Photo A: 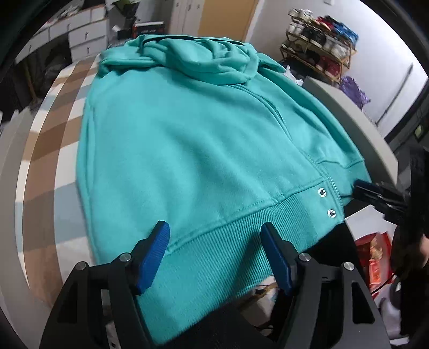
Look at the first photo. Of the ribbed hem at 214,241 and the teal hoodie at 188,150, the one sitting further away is the teal hoodie.
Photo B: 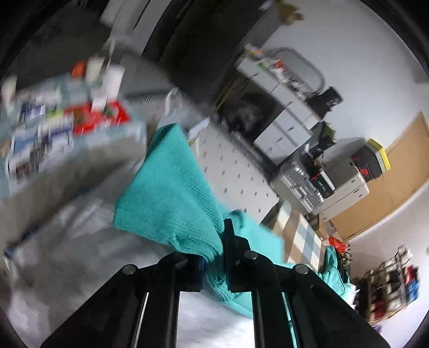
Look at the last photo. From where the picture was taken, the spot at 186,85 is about 144 cm away.
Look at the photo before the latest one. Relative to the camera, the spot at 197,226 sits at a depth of 11 cm.
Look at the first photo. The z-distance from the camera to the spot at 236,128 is 18 cm.
